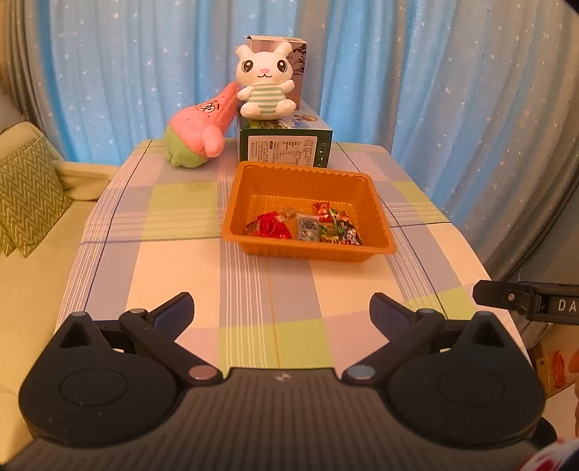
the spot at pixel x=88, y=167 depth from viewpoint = 935mm.
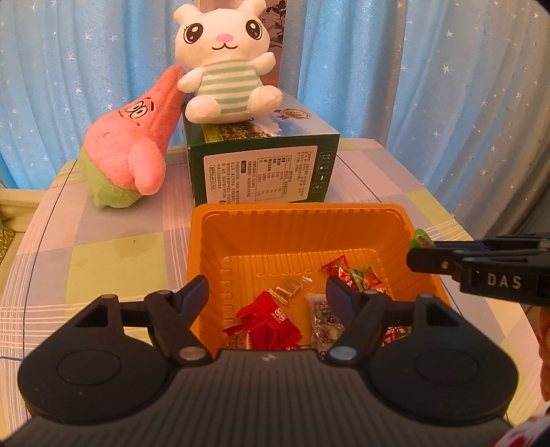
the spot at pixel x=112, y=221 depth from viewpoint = 342mm.
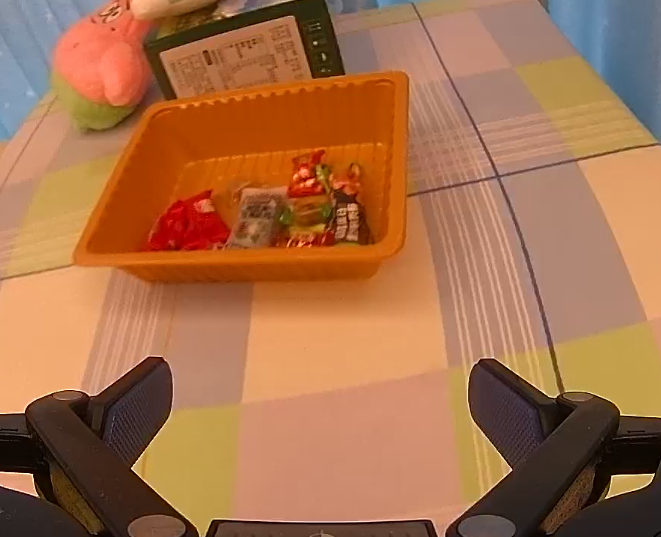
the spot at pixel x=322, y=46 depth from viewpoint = 562mm.
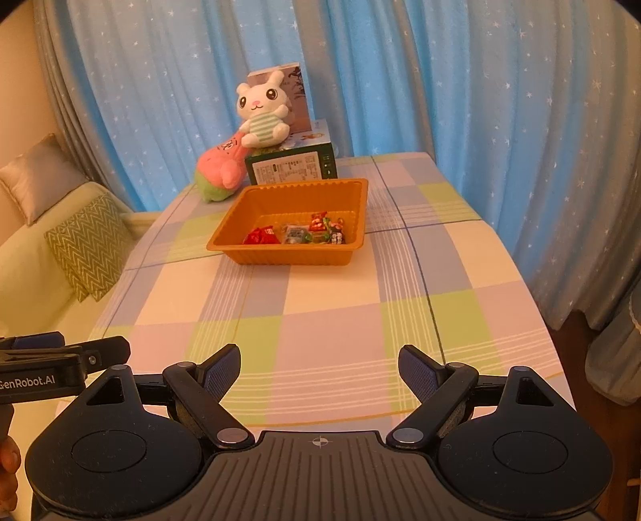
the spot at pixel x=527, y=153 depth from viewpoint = 743mm.
